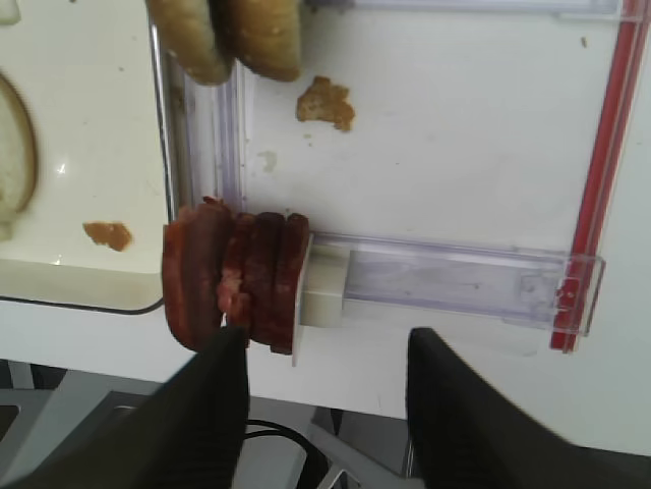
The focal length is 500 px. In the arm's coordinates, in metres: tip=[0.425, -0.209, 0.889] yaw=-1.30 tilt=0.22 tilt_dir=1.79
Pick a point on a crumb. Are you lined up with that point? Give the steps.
Crumb: pixel (321, 102)
Going straight down, the gripper lands at: (382, 208)
Offset right in the picture ≈ -0.029 m
Offset up in the picture ≈ 0.048 m
Picture right, in the arm's axes = (cos(yaw), sin(yaw)) = (cos(-1.30), sin(-1.30)) = (0.267, -0.964)
Picture up, in the arm's axes = (-sin(yaw), cos(yaw)) = (0.964, 0.267)
Move = offset right · picture right + offset up · picture up = -0.029 · (0.267, -0.964) + 0.048 · (0.964, 0.267) = (0.039, 0.041) m
New position = tip + move = (0.425, -0.209) + (0.039, 0.041) = (0.464, -0.168) m
Distance to move = √(0.039² + 0.041²) = 0.057 m
Lined up (within 0.02 m)? 0.057 ≥ 0.02, so no
